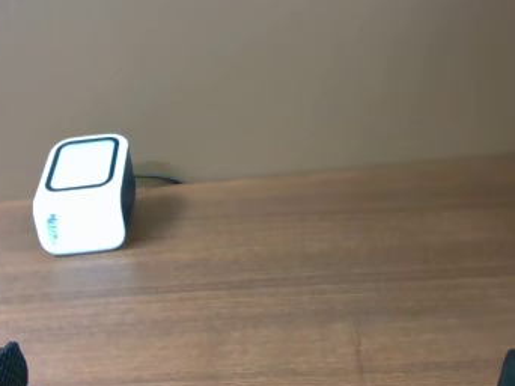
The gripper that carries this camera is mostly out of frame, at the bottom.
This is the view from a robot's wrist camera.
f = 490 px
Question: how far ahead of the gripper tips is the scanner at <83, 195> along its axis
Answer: 36.8 cm.

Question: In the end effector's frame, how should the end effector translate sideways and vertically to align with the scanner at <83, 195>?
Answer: Left 18.0 cm / down 13.3 cm.

